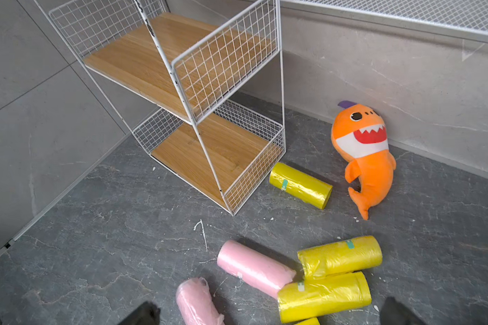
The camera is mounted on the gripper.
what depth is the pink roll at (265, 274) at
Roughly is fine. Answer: 390 millimetres
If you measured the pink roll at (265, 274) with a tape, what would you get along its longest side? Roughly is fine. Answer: 127 millimetres
